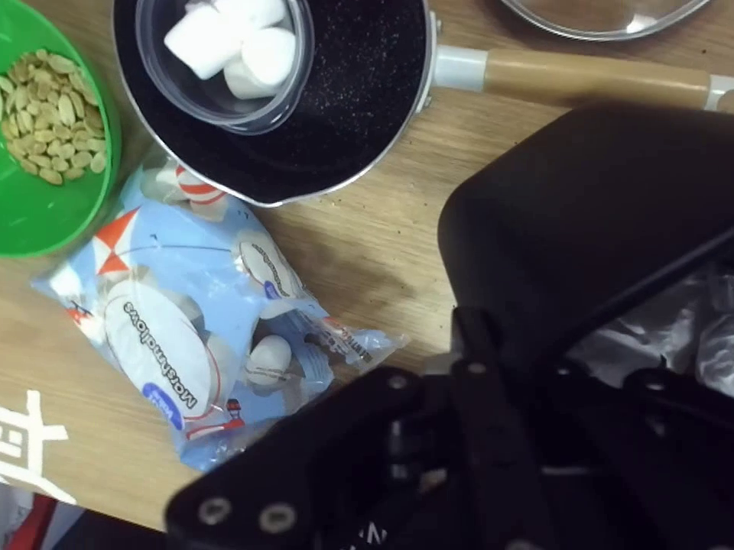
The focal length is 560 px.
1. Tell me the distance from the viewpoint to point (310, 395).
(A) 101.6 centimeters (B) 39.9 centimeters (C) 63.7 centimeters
(B) 39.9 centimeters
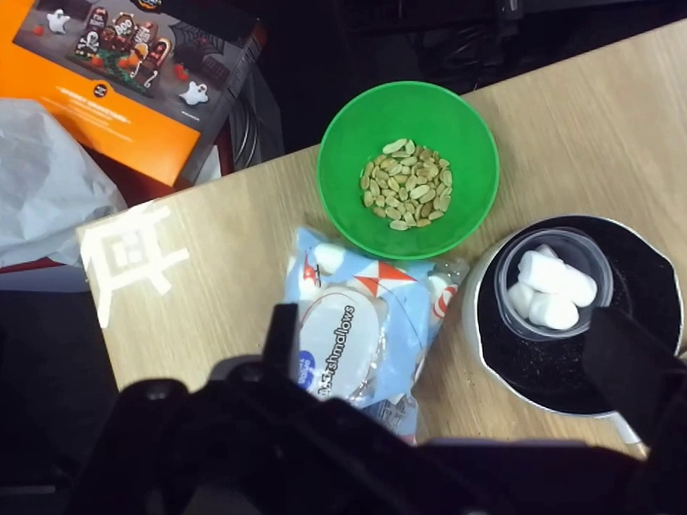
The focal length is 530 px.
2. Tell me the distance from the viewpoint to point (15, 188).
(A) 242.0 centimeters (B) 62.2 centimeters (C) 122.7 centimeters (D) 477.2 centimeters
(B) 62.2 centimeters
